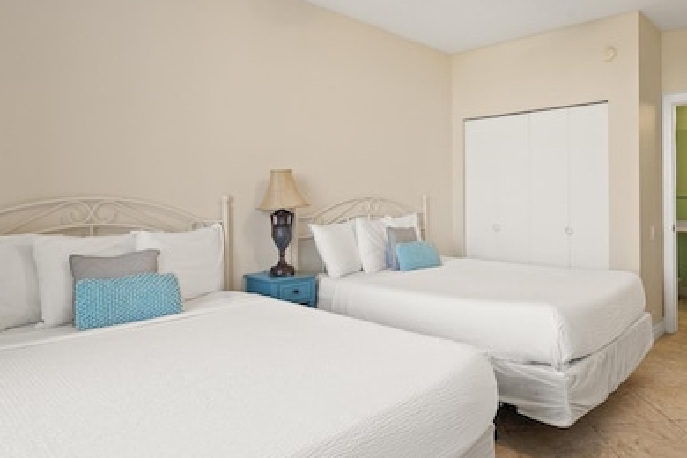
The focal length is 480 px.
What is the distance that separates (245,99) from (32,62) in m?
1.19

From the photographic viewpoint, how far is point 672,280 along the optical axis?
13.3 feet

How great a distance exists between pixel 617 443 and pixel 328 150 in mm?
2819

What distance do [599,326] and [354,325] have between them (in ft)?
4.50

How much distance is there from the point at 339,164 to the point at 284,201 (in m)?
0.82

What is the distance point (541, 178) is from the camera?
4291 mm

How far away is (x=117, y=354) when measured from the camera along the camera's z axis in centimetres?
200

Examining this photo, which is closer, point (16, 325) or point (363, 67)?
point (16, 325)

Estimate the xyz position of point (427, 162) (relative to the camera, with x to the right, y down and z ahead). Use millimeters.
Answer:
(877, -683, 4772)

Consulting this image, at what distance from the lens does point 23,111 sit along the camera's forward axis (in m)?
2.69

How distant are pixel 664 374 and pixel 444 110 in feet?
10.3

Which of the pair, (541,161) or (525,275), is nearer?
(525,275)

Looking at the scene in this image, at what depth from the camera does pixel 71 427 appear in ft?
4.63

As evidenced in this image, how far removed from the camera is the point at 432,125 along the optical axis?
482 centimetres

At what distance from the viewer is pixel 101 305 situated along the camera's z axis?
241cm

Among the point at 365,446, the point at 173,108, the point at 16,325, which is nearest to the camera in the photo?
the point at 365,446

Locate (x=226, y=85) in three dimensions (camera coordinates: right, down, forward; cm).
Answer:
(-76, -99, 337)

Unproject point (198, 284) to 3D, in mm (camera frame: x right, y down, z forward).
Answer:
(-781, 295, 2921)

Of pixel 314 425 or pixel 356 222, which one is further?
pixel 356 222

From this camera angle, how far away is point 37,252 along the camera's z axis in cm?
248

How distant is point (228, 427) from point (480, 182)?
3980mm

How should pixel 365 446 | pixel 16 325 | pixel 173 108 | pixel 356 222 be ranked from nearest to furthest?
pixel 365 446 → pixel 16 325 → pixel 173 108 → pixel 356 222

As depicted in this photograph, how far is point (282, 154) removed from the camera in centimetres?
370
